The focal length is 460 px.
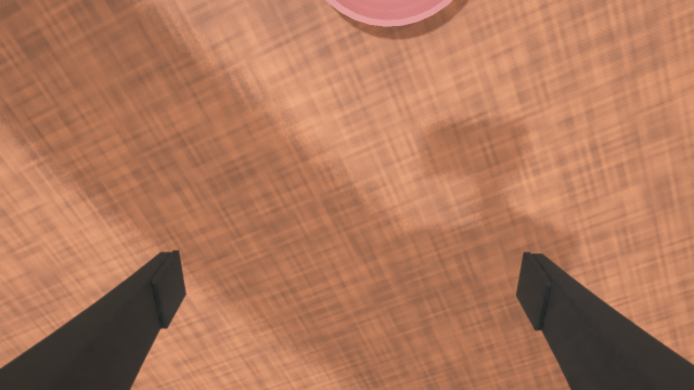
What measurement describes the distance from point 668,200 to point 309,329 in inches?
10.19

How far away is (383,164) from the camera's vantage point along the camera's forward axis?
29.2 centimetres

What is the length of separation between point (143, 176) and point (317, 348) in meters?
0.177

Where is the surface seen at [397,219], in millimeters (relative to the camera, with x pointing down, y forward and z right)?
(16, 307, 34)

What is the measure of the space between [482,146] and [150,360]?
0.295m

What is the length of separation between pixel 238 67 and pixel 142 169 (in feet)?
0.306

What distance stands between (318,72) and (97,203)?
17.2cm

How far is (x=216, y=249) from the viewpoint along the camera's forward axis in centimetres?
31.9

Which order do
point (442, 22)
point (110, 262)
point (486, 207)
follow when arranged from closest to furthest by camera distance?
point (442, 22) → point (486, 207) → point (110, 262)

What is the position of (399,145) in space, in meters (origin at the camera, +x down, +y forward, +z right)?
(-0.031, 0.287, 0.033)

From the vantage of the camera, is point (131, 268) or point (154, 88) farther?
point (131, 268)

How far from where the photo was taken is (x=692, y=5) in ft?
0.825

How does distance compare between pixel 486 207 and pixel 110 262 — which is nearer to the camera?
pixel 486 207

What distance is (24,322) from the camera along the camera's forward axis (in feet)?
1.142

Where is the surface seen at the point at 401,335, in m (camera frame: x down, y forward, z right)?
(0.105, 0.345, 0.041)

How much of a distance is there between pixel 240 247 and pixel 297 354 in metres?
0.101

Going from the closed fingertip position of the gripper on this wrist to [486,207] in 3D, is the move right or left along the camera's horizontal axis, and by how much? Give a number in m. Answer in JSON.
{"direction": "right", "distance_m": 0.090}

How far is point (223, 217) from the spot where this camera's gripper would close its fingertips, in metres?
0.194

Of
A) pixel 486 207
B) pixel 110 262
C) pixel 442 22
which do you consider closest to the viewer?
pixel 442 22

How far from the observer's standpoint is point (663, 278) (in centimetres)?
32.1

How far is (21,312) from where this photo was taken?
0.345 m

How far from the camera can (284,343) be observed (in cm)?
35.1

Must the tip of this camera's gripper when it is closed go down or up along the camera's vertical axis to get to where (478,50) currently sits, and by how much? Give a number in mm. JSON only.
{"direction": "up", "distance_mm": 105}

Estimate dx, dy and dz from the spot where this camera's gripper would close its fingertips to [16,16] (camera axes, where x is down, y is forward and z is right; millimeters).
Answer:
(-124, 127, -188)

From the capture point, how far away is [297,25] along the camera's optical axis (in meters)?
0.260

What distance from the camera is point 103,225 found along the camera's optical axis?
12.36 inches
